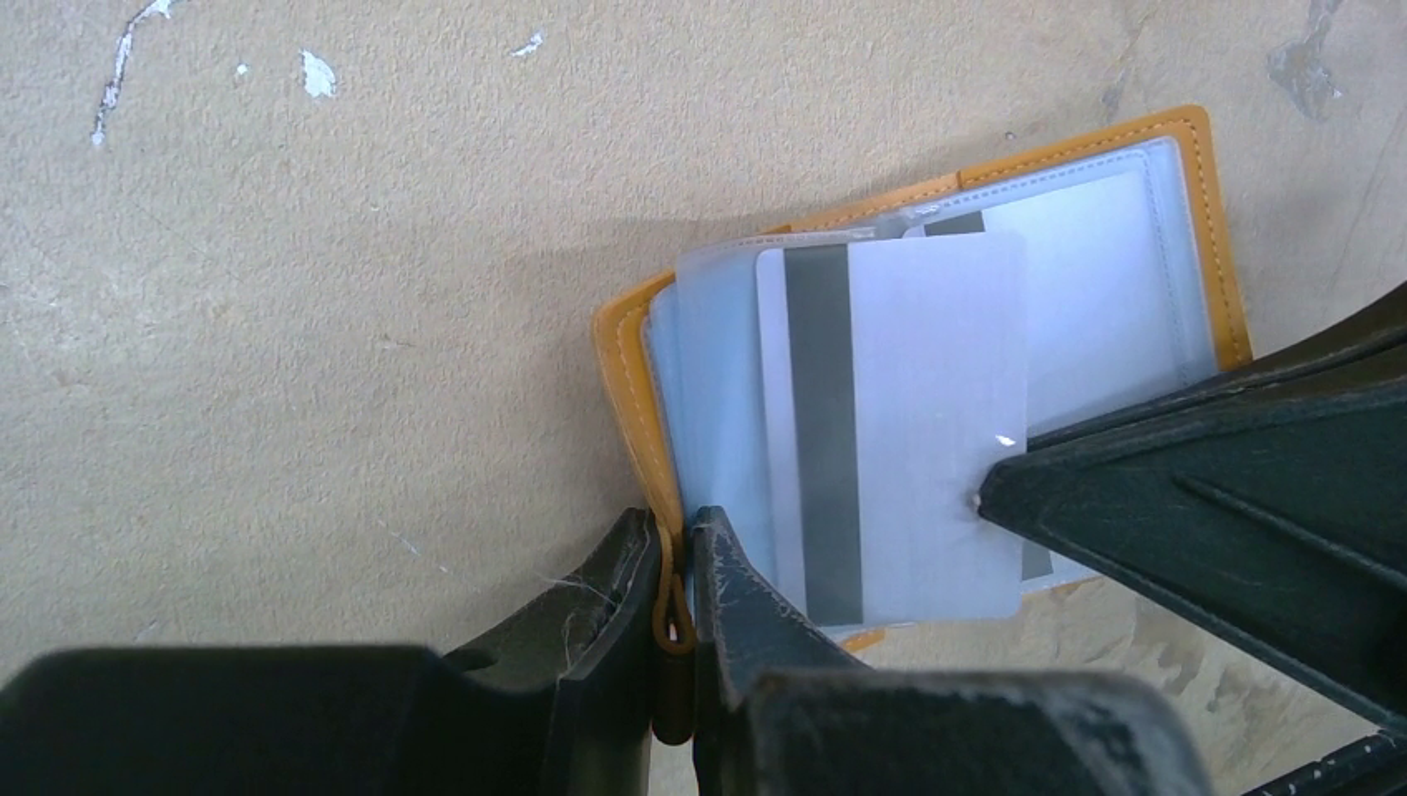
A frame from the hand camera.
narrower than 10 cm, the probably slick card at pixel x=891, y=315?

yes

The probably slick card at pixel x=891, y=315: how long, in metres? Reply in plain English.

The span of the probably slick card at pixel x=891, y=315 along its longest direction is 0.083 m.

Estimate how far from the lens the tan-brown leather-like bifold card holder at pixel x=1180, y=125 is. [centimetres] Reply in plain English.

The tan-brown leather-like bifold card holder at pixel x=1180, y=125 sits 16.5 cm from the camera.

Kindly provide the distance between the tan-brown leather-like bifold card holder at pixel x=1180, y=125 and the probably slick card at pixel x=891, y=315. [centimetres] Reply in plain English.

distance from the tan-brown leather-like bifold card holder at pixel x=1180, y=125 to the probably slick card at pixel x=891, y=315 is roughly 8.7 cm

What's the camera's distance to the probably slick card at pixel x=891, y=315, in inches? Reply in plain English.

Along the camera's viewing axis, the probably slick card at pixel x=891, y=315 is 5.9 in out.

